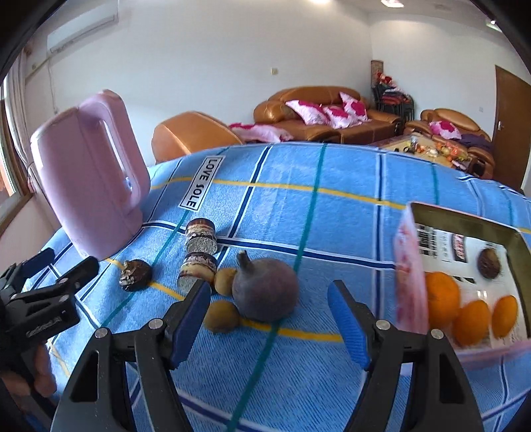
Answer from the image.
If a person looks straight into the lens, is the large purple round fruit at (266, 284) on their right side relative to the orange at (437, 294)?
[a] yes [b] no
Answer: [a]
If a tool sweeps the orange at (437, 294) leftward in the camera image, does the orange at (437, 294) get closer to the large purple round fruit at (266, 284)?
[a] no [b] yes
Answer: [b]
